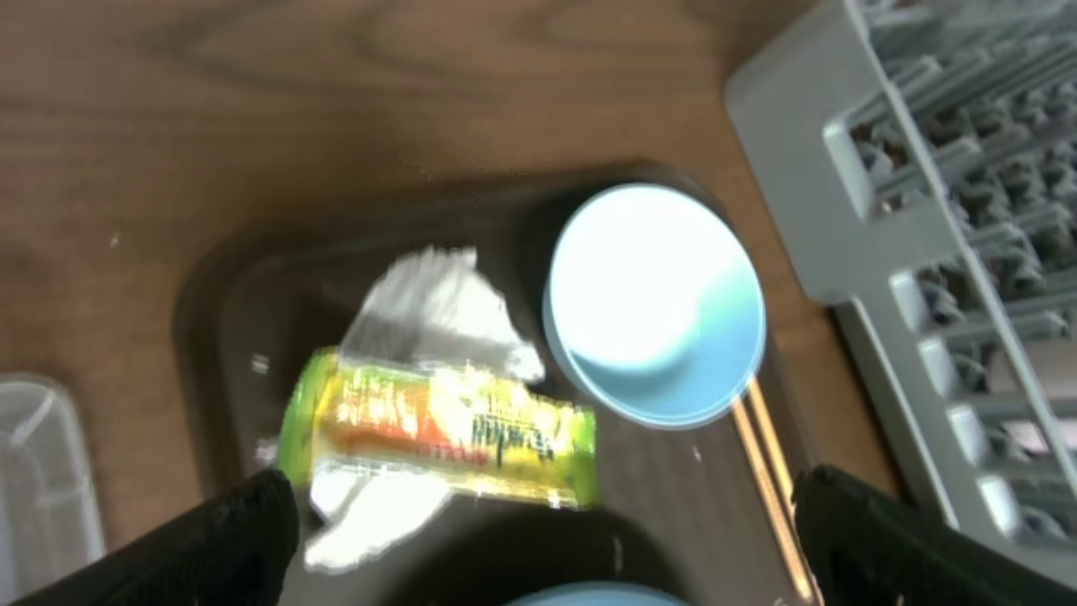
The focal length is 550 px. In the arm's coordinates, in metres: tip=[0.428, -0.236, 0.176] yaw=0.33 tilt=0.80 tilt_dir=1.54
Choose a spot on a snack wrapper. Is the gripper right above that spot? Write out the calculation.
Snack wrapper: at (446, 421)
Spot straight below the gripper: (422, 476)
Error right in the picture ≈ 0.010 m
Error up in the picture ≈ 0.023 m
Picture right, in the arm's axes = (cos(yaw), sin(yaw)) = (cos(0.33), sin(0.33)) = (0.946, 0.324)
Picture up, in the arm's axes = (-sin(yaw), cos(yaw)) = (-0.324, 0.946)
Move = error right × picture right + error up × picture up = 0.010 × (0.946, 0.324) + 0.023 × (-0.324, 0.946) = (0.002, 0.025) m
New position = tip + move = (0.428, -0.236) + (0.002, 0.025) = (0.430, -0.211) m
Distance to move = √(0.002² + 0.025²) = 0.025 m
Lined up (within 0.02 m)? 0.025 ≥ 0.02, so no
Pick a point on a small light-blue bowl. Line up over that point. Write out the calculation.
Small light-blue bowl: at (652, 302)
Spot straight below the gripper: (422, 476)
Error right in the picture ≈ 0.130 m
Error up in the picture ≈ 0.097 m
Picture right, in the arm's axes = (cos(yaw), sin(yaw)) = (cos(0.33), sin(0.33)) = (0.946, 0.324)
Picture up, in the arm's axes = (-sin(yaw), cos(yaw)) = (-0.324, 0.946)
Move = error right × picture right + error up × picture up = 0.130 × (0.946, 0.324) + 0.097 × (-0.324, 0.946) = (0.092, 0.134) m
New position = tip + move = (0.428, -0.236) + (0.092, 0.134) = (0.520, -0.102) m
Distance to move = √(0.092² + 0.134²) = 0.163 m
Already lined up (within 0.02 m)? 0.163 ≥ 0.02, so no
